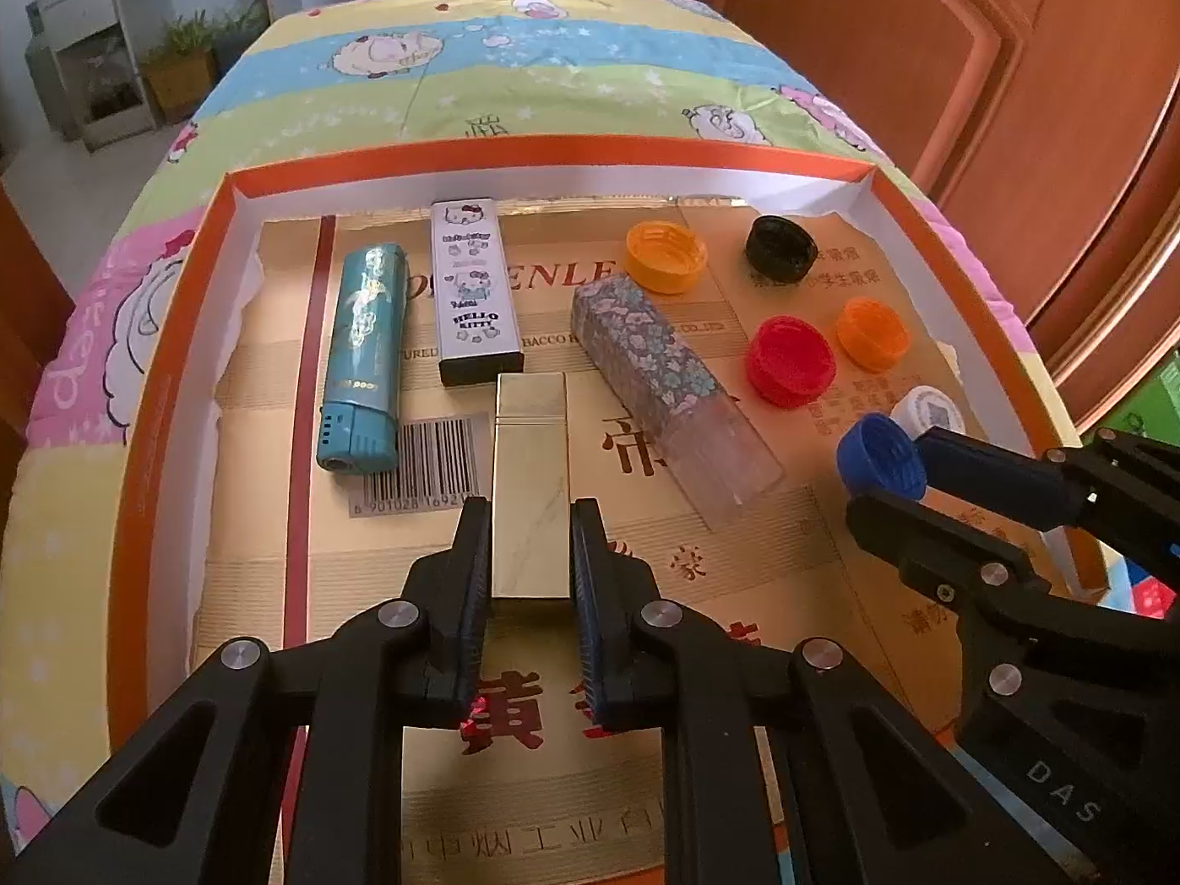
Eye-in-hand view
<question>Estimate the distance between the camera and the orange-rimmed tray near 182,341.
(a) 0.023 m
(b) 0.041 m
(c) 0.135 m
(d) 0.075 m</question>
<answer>c</answer>
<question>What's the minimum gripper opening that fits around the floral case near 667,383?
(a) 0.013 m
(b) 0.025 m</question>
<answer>b</answer>
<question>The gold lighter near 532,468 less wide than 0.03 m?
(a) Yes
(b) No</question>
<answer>a</answer>
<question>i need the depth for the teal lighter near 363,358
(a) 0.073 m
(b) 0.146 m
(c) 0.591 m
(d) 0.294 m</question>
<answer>b</answer>
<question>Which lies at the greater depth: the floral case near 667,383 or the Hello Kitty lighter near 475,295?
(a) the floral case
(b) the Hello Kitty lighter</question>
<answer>b</answer>
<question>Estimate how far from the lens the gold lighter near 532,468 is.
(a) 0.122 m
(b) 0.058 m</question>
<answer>a</answer>
